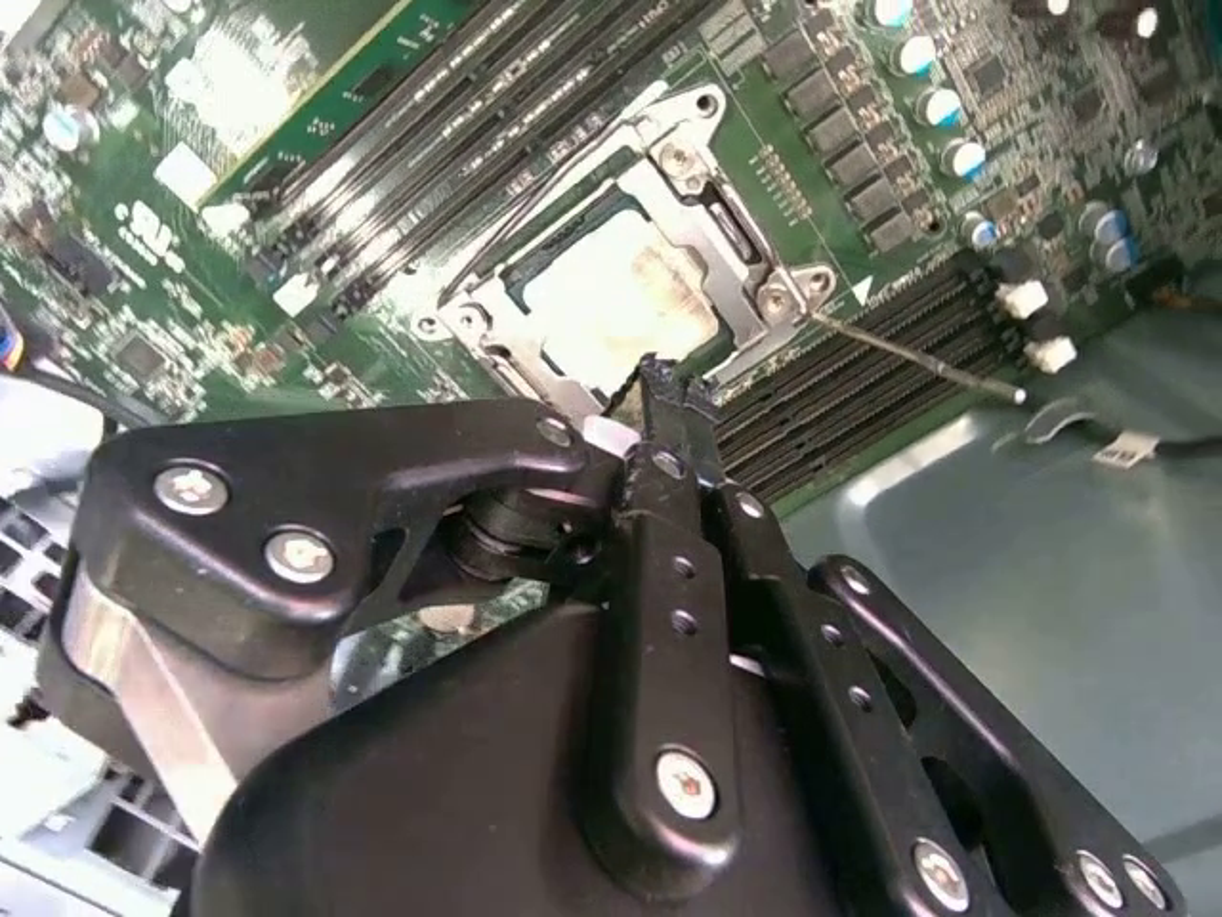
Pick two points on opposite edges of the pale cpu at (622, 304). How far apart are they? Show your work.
True span ≈ 4.6 cm
Edge pixels: (550, 356), (689, 258)
Span in pixels = √((689 − 550)² + (356 − 258)²) = 170 px
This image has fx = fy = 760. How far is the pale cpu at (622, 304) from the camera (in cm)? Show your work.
Distance = focal length × true span ÷ span in pixels = 760 × 4.6 ÷ 170 = 20.6 cm
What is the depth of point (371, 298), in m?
0.208
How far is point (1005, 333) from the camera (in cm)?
20.4
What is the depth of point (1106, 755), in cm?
14.4
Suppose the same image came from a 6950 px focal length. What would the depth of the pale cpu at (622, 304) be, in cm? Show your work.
Distance = focal length × true span ÷ span in pixels = 6950 × 4.6 ÷ 170 = 188.1 cm
